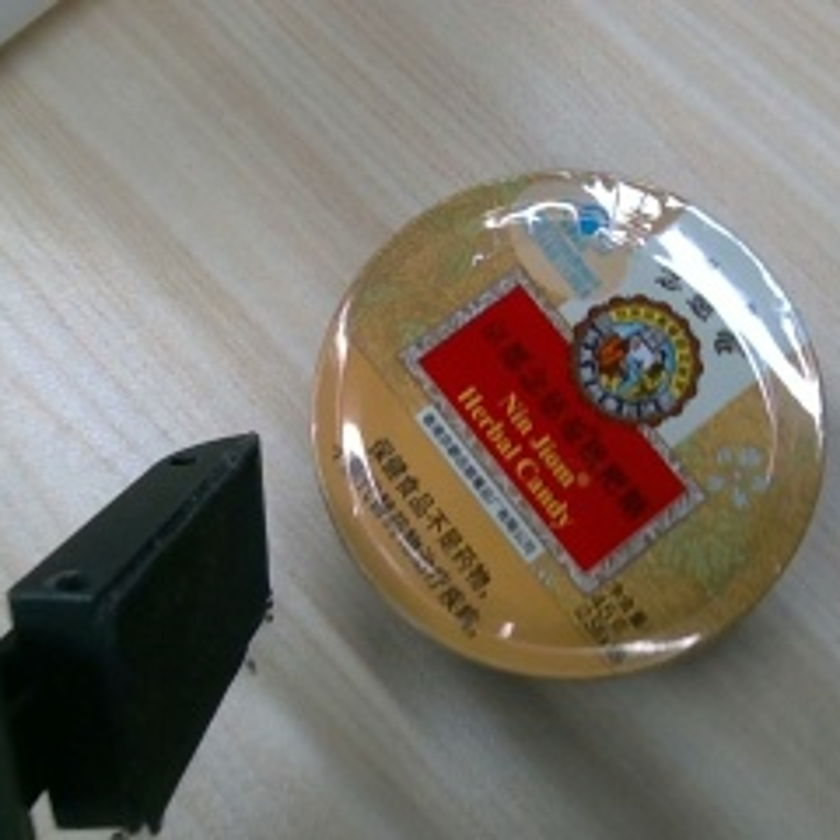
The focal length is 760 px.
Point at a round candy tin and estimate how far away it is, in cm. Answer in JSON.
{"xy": [565, 428], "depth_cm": 9.8}
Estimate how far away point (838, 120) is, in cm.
13.9
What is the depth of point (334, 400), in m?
0.099
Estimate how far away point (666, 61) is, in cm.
13.9
